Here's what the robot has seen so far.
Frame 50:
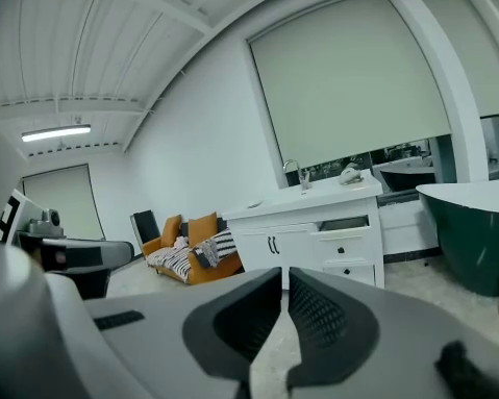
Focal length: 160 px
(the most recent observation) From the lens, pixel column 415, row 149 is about 101.9 cm away.
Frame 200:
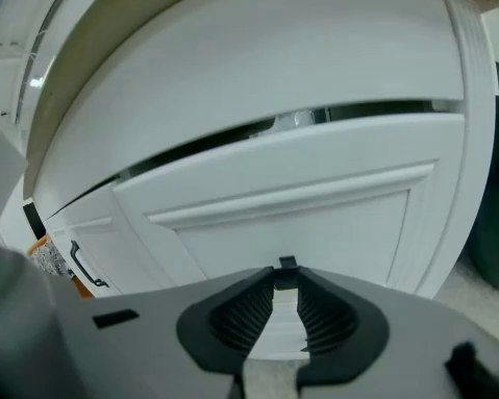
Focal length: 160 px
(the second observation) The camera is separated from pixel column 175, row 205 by 11.6 cm.
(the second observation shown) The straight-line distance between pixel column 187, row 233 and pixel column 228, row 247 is 3.7 cm.
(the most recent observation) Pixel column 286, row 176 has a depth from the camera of 8.6 cm.
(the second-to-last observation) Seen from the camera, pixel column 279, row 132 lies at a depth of 153.8 cm.
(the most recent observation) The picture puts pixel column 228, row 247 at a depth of 13.6 cm.
